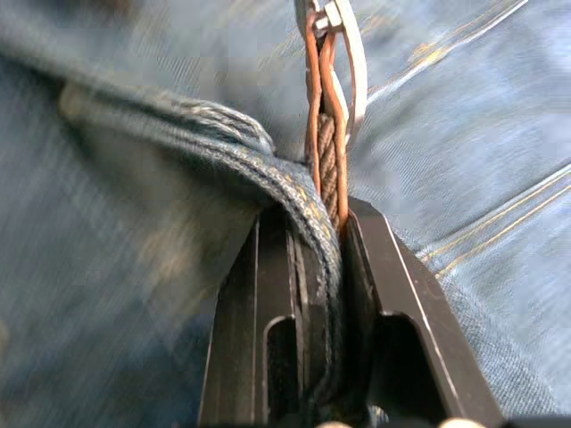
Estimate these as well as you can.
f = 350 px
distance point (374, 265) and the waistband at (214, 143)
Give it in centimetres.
approximately 4.6 cm
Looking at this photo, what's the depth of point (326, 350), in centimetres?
approximately 6.2 cm
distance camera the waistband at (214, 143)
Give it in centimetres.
approximately 8.2 cm
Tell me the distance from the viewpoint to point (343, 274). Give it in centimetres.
approximately 6.8 cm
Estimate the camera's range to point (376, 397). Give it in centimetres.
approximately 6.2 cm
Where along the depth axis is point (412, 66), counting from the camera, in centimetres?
approximately 16.4 cm
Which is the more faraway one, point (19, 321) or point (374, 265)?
point (19, 321)
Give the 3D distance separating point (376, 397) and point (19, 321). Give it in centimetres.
approximately 8.9 cm
